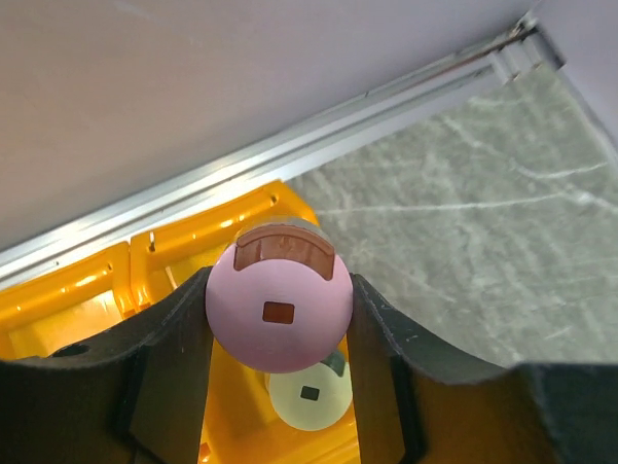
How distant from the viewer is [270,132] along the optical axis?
375mm

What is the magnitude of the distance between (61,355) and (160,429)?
1.03 inches

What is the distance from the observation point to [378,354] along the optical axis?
0.084 m

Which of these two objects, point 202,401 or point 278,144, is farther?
point 278,144

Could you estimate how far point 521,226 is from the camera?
37.1 cm

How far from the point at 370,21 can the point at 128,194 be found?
24.4cm

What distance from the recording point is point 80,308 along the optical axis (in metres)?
0.300

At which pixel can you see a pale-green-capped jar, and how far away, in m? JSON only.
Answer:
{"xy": [310, 397], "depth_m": 0.212}

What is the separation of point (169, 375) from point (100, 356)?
2.1 centimetres

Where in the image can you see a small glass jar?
(279, 306)

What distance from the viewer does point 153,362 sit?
79mm

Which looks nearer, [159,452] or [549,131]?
[159,452]

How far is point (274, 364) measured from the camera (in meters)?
0.125

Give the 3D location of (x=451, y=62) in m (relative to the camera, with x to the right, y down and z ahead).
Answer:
(0.146, -0.173, 0.411)

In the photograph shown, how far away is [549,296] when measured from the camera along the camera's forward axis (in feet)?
1.195

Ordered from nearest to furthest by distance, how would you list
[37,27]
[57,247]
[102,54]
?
[37,27] → [102,54] → [57,247]

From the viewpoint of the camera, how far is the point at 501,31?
1.399 feet

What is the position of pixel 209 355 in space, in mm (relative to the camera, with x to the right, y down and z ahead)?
(-31, 38, 124)

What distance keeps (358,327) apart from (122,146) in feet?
0.754
